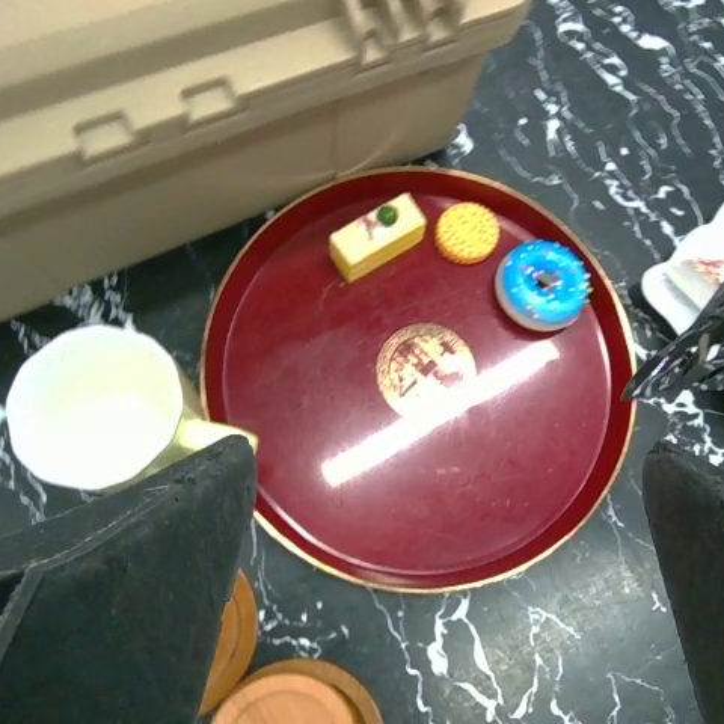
Toward which side of the frame must the blue sprinkled doughnut be moved to get to the yellow layered cake slice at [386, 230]? Say left or right. left
If the round yellow biscuit at [466, 234] had to go to where the blue sprinkled doughnut at [542, 275] is, what would the move be in the camera's left/right, up/down and forward/back directions? right by 55 millimetres, down by 33 millimetres, back by 16 millimetres
